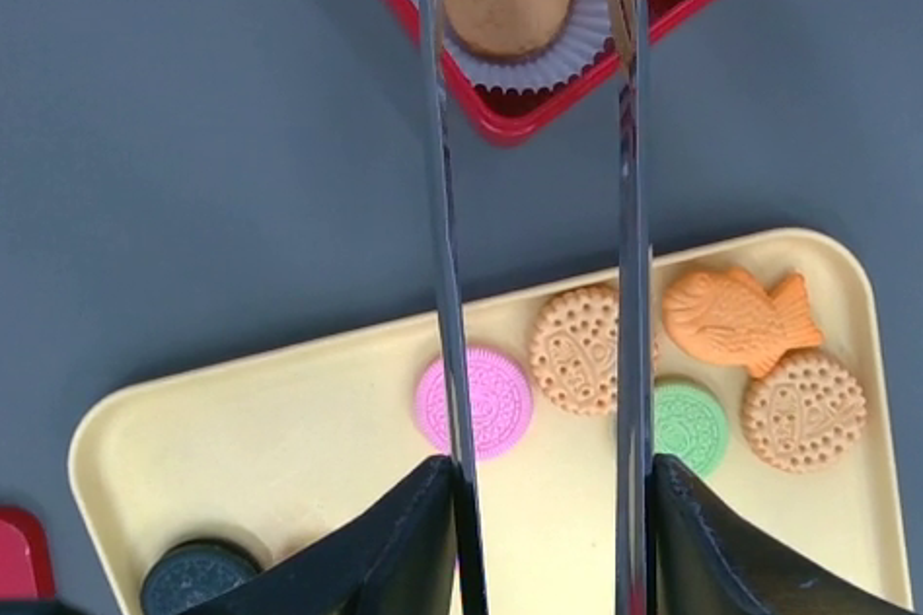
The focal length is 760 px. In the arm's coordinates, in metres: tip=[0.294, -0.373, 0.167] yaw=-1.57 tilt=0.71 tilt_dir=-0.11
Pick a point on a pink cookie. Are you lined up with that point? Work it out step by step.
Pink cookie: pixel (501, 394)
Spot straight below the gripper: (524, 363)
Gap right in the image ≈ -0.009 m
Gap up in the image ≈ -0.012 m
Image right, in the arm's axes = (cos(yaw), sin(yaw)) = (cos(-1.57), sin(-1.57)) = (0.001, -1.000)
Image up, in the arm's axes = (-sin(yaw), cos(yaw)) = (1.000, 0.001)
Move = gap right · image right + gap up · image up = -0.009 · (0.001, -1.000) + (-0.012) · (1.000, 0.001) = (-0.012, 0.009) m
Goal = tip + move = (0.294, -0.373) + (-0.012, 0.009) = (0.282, -0.364) m
Distance to move = √((-0.012)² + 0.009²) = 0.015 m
Lined up (within 0.02 m)? 0.015 < 0.02, so yes
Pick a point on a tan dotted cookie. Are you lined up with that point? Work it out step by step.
Tan dotted cookie: pixel (803, 415)
Spot straight below the gripper: (524, 363)
Gap right in the image ≈ 0.107 m
Gap up in the image ≈ -0.022 m
Image right, in the arm's axes = (cos(yaw), sin(yaw)) = (cos(-1.57), sin(-1.57)) = (0.001, -1.000)
Image up, in the arm's axes = (-sin(yaw), cos(yaw)) = (1.000, 0.001)
Move = gap right · image right + gap up · image up = 0.107 · (0.001, -1.000) + (-0.022) · (1.000, 0.001) = (-0.022, -0.107) m
Goal = tip + move = (0.294, -0.373) + (-0.022, -0.107) = (0.272, -0.480) m
Distance to move = √((-0.022)² + (-0.107)²) = 0.109 m
Lined up (within 0.02 m)? 0.109 ≥ 0.02, so no
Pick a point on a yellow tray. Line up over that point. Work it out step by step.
Yellow tray: pixel (267, 448)
Spot straight below the gripper: (524, 363)
Gap right in the image ≈ -0.101 m
Gap up in the image ≈ -0.033 m
Image right, in the arm's axes = (cos(yaw), sin(yaw)) = (cos(-1.57), sin(-1.57)) = (0.001, -1.000)
Image up, in the arm's axes = (-sin(yaw), cos(yaw)) = (1.000, 0.001)
Move = gap right · image right + gap up · image up = -0.101 · (0.001, -1.000) + (-0.033) · (1.000, 0.001) = (-0.033, 0.101) m
Goal = tip + move = (0.294, -0.373) + (-0.033, 0.101) = (0.261, -0.272) m
Distance to move = √((-0.033)² + 0.101²) = 0.106 m
Lined up to begin with (within 0.02 m)? 0.106 ≥ 0.02, so no
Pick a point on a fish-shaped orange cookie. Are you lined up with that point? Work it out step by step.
Fish-shaped orange cookie: pixel (721, 316)
Spot straight below the gripper: (524, 363)
Gap right in the image ≈ 0.072 m
Gap up in the image ≈ 0.018 m
Image right, in the arm's axes = (cos(yaw), sin(yaw)) = (cos(-1.57), sin(-1.57)) = (0.001, -1.000)
Image up, in the arm's axes = (-sin(yaw), cos(yaw)) = (1.000, 0.001)
Move = gap right · image right + gap up · image up = 0.072 · (0.001, -1.000) + 0.018 · (1.000, 0.001) = (0.018, -0.072) m
Goal = tip + move = (0.294, -0.373) + (0.018, -0.072) = (0.312, -0.445) m
Distance to move = √(0.018² + (-0.072)²) = 0.074 m
Lined up (within 0.02 m)? 0.074 ≥ 0.02, so no
